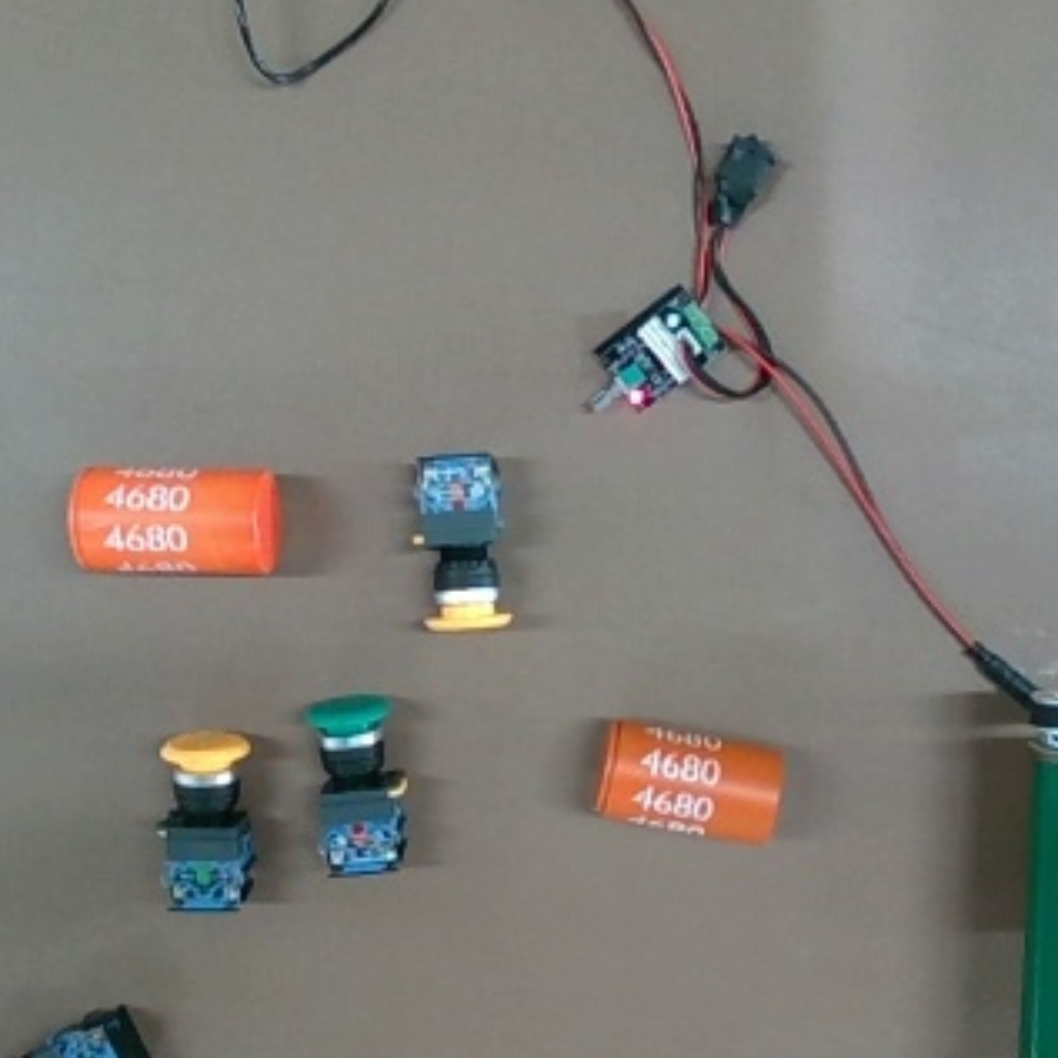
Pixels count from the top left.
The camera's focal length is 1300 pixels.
Q1. Stitching this image onto the left end of a panorama, would the yellow cap at (x=191, y=752) sit nearer the stitch line than the far edge?
A1. no

Q2. If you swept your gaze across the photo from one side edge to the other, which edge, left or right, should you start from to reach the orange cylinder at (x=171, y=522) as late as possible?
A2. right

